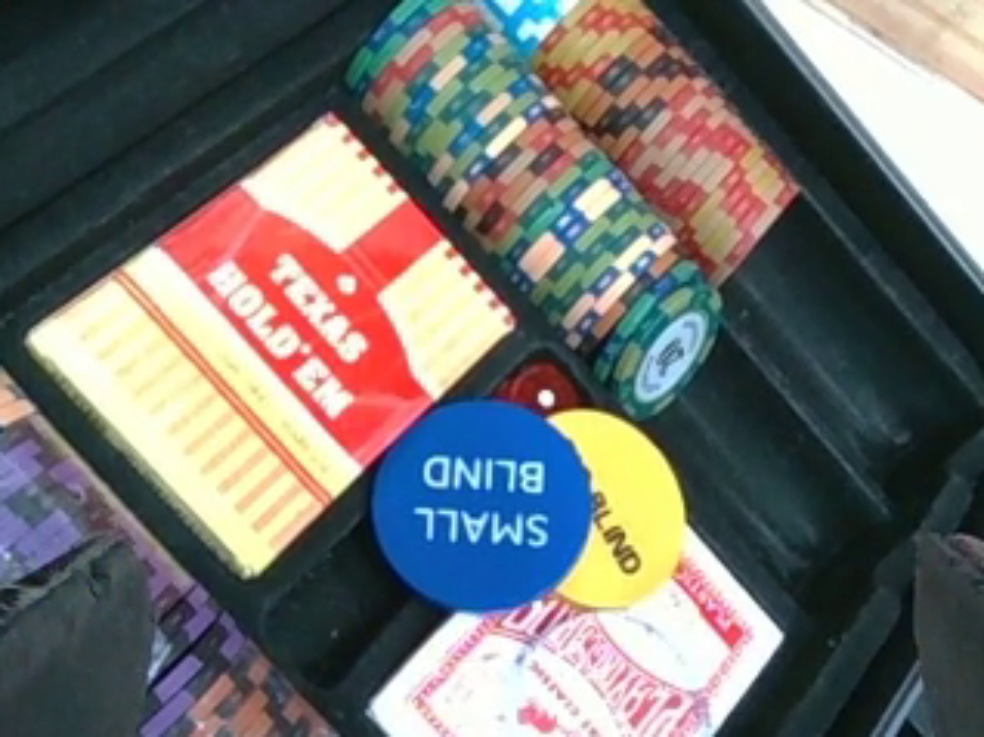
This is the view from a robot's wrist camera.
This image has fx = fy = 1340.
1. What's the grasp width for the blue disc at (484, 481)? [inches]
Probably around 1.9 inches.
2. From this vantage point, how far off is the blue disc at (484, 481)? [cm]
Close to 29.6 centimeters.
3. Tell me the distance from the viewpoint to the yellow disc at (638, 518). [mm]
It's about 314 millimeters away.
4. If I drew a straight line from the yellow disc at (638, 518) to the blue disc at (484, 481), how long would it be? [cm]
I get 4.1 centimeters.
